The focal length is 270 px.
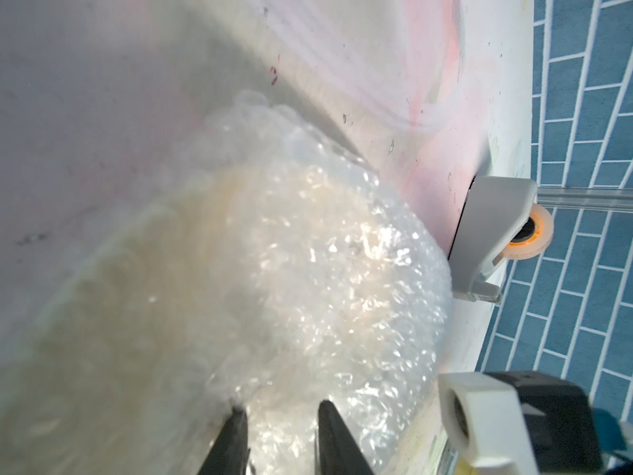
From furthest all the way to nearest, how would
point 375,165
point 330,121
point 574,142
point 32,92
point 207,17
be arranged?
point 574,142 > point 375,165 > point 330,121 > point 207,17 > point 32,92

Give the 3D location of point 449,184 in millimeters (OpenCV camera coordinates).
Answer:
(109, -41, 238)

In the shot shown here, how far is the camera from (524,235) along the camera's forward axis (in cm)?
26.9

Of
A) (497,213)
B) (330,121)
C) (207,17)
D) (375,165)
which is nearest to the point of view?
(207,17)

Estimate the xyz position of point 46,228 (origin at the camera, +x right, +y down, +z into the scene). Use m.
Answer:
(-0.060, -0.002, 0.052)

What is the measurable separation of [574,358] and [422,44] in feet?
2.327

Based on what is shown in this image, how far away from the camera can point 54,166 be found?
5.2cm

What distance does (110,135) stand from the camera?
0.191 ft

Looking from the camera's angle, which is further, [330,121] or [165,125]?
[330,121]

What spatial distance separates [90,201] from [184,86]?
0.120ft

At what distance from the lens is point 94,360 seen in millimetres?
60

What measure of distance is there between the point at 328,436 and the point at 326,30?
0.421 ft

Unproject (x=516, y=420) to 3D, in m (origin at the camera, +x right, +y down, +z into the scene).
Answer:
(0.076, 0.066, 0.109)

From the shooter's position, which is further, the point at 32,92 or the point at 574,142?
the point at 574,142

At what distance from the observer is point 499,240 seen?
0.850ft

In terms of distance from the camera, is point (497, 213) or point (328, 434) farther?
point (497, 213)

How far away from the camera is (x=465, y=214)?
0.276 metres

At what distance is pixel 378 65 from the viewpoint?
131 millimetres

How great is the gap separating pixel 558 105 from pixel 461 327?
1.206 feet

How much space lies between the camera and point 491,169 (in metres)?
0.341

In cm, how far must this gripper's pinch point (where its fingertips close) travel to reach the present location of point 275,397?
1.1

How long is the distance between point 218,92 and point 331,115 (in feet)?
0.167

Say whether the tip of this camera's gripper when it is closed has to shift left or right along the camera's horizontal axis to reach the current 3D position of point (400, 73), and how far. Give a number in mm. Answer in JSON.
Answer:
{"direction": "right", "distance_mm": 54}

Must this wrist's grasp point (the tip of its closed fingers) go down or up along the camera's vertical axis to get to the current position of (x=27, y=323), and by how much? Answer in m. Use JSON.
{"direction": "up", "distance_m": 0.036}

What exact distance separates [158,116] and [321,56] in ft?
0.216

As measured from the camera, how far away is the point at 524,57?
1.138 ft

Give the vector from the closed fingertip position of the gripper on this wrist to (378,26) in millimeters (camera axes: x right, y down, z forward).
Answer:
(38, -142, 33)
